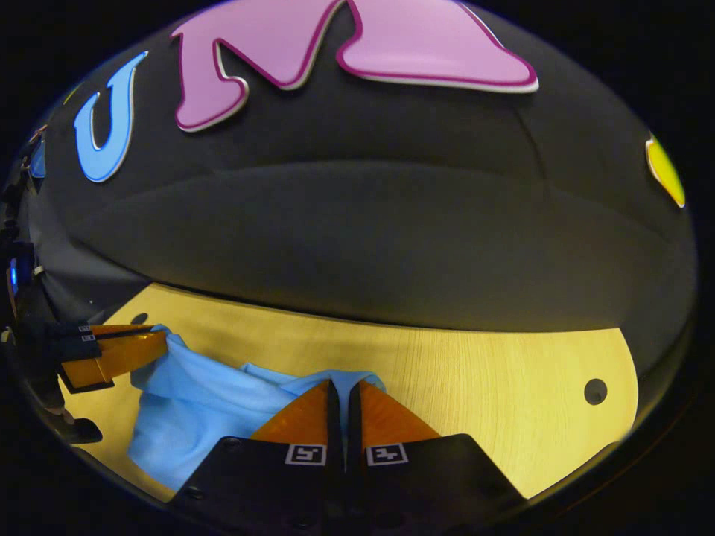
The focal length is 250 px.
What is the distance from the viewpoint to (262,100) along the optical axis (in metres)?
0.13

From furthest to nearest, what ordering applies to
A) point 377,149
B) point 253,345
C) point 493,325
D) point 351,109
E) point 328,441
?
1. point 253,345
2. point 493,325
3. point 377,149
4. point 351,109
5. point 328,441

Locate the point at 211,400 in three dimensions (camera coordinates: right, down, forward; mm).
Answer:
(-139, 146, 164)

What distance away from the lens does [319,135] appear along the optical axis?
150 millimetres

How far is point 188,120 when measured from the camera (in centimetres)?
13.6

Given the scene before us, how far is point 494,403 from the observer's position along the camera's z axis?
208 mm

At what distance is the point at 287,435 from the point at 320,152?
7.86 inches

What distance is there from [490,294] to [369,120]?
229 mm

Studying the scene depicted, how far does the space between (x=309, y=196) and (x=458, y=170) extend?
12.4cm

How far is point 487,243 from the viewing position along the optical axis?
19.3 centimetres

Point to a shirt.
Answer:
(191,406)

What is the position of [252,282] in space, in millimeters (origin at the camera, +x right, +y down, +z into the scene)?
(-149, 23, 317)

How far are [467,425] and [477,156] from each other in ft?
0.96

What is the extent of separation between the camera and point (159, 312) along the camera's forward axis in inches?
15.35

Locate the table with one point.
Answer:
[497, 380]

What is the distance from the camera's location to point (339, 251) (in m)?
0.24

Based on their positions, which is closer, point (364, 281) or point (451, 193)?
point (451, 193)

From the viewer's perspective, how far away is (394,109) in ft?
0.42

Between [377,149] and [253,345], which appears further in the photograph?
[253,345]
